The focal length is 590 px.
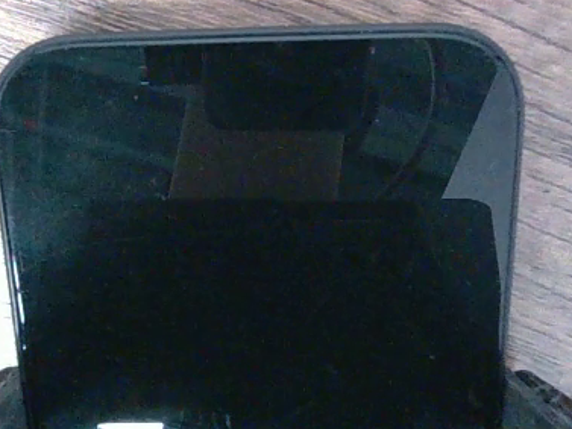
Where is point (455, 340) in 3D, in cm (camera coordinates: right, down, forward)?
(2.5, 1.8, 8.9)

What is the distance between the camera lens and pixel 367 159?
0.270ft

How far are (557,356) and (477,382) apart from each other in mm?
17

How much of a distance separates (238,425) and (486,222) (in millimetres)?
47

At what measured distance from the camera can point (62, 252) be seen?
0.271 feet

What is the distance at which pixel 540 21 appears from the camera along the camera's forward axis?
3.25 inches

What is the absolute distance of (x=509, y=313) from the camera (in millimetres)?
90

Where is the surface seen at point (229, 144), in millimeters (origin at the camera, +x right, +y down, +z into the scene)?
(-8, -10, 81)

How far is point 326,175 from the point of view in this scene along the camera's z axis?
0.271 feet

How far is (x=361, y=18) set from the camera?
81 mm

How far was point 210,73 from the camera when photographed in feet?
0.256

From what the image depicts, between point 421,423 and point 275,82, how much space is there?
0.055 metres

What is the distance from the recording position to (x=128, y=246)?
83mm

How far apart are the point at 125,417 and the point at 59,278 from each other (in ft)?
0.077

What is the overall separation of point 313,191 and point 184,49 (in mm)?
26

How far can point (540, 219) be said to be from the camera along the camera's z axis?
9.1cm

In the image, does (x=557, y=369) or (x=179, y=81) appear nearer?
(x=179, y=81)

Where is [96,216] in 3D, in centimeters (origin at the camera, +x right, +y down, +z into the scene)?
(-2.7, 0.0, 8.2)

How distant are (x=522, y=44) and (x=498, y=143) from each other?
14mm
